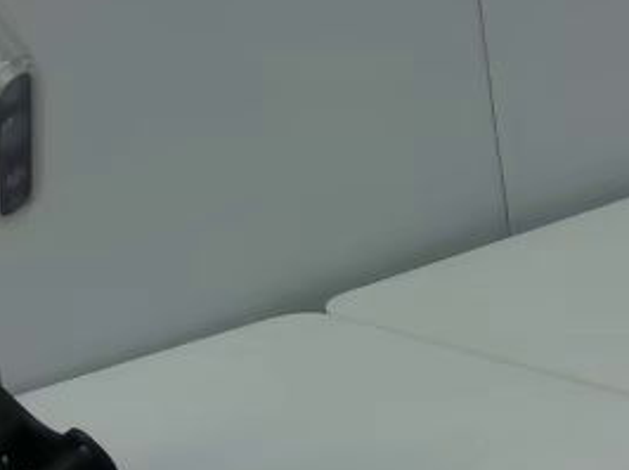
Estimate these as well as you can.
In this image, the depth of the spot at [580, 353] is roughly 735 mm.
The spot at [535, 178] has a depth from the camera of 1031 mm.
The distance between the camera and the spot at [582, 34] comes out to 1035 mm.
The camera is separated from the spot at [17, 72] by 502 mm.
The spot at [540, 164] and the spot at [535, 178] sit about 11 mm from each other.
